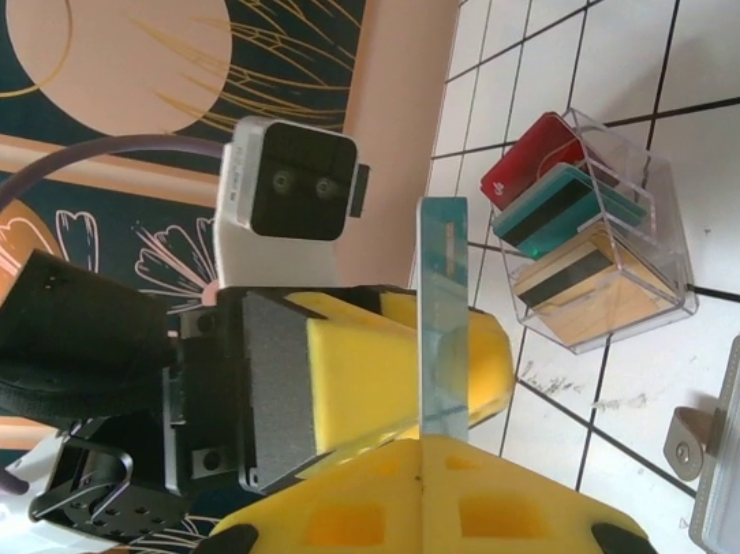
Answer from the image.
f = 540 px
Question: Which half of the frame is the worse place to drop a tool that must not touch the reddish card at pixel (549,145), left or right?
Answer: right

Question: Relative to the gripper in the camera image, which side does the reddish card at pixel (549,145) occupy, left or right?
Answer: right

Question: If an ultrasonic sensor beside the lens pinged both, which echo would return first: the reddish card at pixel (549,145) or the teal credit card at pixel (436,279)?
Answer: the teal credit card

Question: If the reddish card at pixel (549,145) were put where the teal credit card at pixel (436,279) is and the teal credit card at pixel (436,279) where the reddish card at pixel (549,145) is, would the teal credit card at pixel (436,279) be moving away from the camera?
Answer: yes

